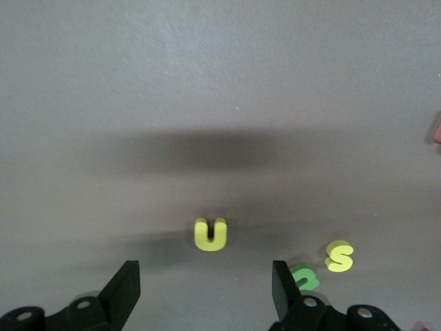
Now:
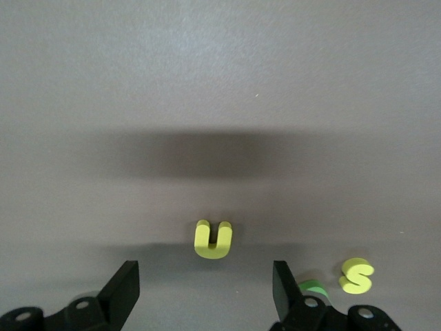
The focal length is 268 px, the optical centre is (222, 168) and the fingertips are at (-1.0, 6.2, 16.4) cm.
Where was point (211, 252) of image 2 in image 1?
[209, 245]
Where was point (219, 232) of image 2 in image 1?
[215, 227]
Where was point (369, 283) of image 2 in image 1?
[350, 261]
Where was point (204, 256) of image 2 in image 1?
[204, 248]
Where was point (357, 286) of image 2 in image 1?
[340, 265]
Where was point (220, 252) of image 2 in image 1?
[218, 245]
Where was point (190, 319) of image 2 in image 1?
[193, 304]
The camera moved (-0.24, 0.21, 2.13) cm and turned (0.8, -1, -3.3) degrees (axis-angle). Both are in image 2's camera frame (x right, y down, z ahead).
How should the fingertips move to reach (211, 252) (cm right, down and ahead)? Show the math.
In image 1: (209, 245)
Lens distortion: small
Corrected for the turn = (209, 245) rotated by (-0.8, 1, 3.3) degrees = (209, 248)
Disparity in y = 248 − 252 = -4 px, too small to triangulate
Depth ≈ 17.3 cm
Right of the camera = (x − centre x) × depth / focal length = (211 − 222) × 17.3 / 268 = -0.7 cm
Down from the camera = (y − centre y) × depth / focal length = (252 − 168) × 17.3 / 268 = 5.4 cm
Offset = (right, down, depth) − fingertips = (-0.7, 5.4, 17.3) − (-1.0, 6.2, 16.4) = (0.3, -0.8, 0.9) cm
Is that point where the fingertips would close? maybe
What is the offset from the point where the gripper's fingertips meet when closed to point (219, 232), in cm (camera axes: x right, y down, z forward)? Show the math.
In image 1: (215, 227)
Lens distortion: small
Corrected for the turn = (215, 227) rotated by (-0.8, 1, 3.3) degrees = (216, 231)
Disparity in x = 216 − 219 = -3 px, too small to triangulate
Depth ≈ 17.0 cm
Right of the camera = (x − centre x) × depth / focal length = (219 − 222) × 17.0 / 268 = -0.2 cm
Down from the camera = (y − centre y) × depth / focal length = (232 − 168) × 17.0 / 268 = 4.1 cm
Offset = (right, down, depth) − fingertips = (-0.2, 4.1, 17.0) − (-1.0, 6.2, 16.4) = (0.8, -2.1, 0.6) cm
Is that point where the fingertips would close? no
